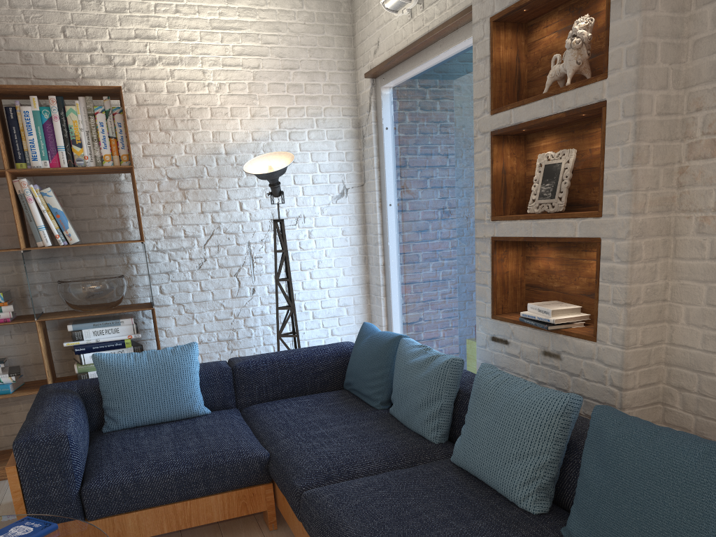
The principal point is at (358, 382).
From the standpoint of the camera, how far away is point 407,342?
299cm

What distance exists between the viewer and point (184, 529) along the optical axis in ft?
9.55

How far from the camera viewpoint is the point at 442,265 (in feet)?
12.3

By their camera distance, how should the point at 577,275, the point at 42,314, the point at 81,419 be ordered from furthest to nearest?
the point at 42,314
the point at 81,419
the point at 577,275

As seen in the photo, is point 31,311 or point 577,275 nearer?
point 577,275

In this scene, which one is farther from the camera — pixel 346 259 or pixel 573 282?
pixel 346 259

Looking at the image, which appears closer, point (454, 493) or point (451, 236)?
point (454, 493)

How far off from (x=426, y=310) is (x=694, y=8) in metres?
2.35

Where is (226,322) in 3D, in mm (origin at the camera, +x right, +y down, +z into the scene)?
(-932, -423, 4334)

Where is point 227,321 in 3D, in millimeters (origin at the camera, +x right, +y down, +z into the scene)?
(-927, -433, 4334)

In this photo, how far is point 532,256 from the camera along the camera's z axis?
276cm

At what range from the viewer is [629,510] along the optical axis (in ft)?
5.13

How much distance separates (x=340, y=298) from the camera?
4603 mm

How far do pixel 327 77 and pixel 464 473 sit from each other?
125 inches

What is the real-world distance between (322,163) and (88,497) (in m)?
2.86

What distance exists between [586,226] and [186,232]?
9.18ft

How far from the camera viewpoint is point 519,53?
2.57m

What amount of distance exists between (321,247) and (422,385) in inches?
82.8

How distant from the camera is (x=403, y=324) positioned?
14.5 ft

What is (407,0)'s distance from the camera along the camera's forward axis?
129 inches

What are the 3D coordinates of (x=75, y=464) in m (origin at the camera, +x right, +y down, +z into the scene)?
(-1.15, 0.34, 2.48)

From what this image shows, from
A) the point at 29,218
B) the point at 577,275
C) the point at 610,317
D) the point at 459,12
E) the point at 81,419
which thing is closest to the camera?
the point at 610,317

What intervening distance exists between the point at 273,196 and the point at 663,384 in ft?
8.75
